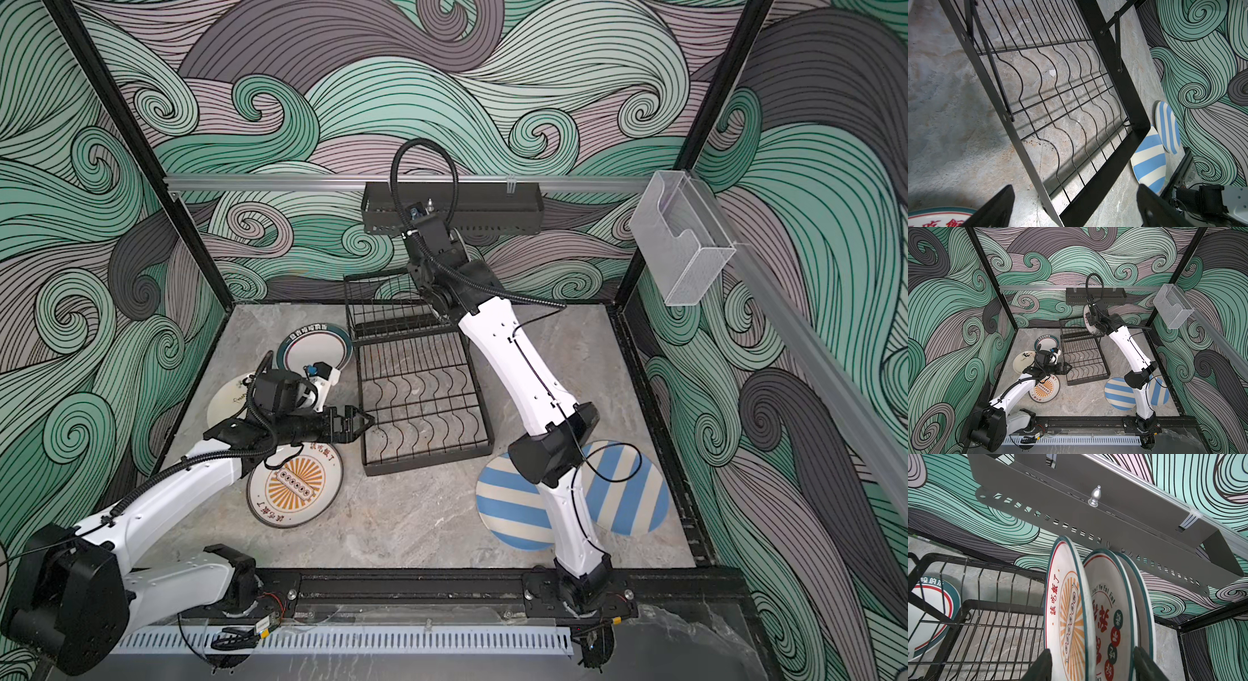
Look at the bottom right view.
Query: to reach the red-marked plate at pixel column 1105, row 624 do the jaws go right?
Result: yes
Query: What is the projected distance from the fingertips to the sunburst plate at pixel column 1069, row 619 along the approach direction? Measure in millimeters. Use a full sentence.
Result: The fingertips would draw even with the sunburst plate at pixel column 1069, row 619 after a forward move of 56 millimeters.
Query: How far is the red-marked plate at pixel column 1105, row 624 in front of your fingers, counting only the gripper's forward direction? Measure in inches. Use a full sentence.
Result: Along where the gripper points, the separation between its tips and the red-marked plate at pixel column 1105, row 624 is 1.9 inches.
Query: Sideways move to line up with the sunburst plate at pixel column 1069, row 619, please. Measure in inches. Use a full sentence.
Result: Taken left-right from the claw, the sunburst plate at pixel column 1069, row 619 is located 0.9 inches left.
